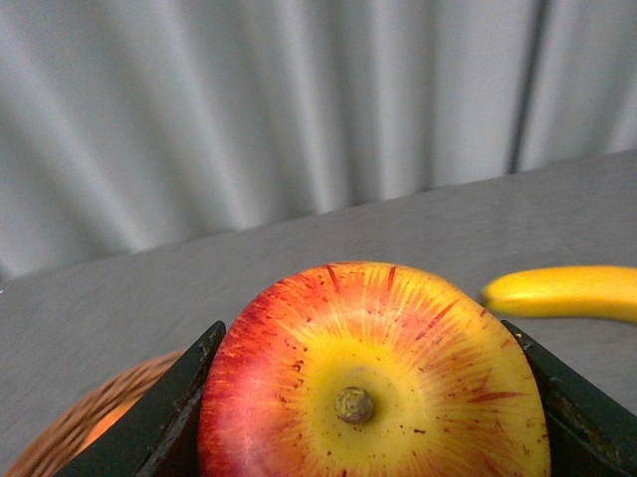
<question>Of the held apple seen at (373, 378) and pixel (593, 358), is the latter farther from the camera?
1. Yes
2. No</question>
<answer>1.</answer>
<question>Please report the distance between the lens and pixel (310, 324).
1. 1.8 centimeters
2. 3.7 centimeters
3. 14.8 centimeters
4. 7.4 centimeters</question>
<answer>4.</answer>
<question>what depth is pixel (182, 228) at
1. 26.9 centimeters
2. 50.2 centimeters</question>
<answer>2.</answer>
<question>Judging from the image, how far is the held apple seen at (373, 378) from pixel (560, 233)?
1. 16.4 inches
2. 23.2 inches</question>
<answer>1.</answer>
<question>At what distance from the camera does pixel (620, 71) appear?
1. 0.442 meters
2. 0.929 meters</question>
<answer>1.</answer>
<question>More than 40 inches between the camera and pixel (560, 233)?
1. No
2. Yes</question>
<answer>1.</answer>
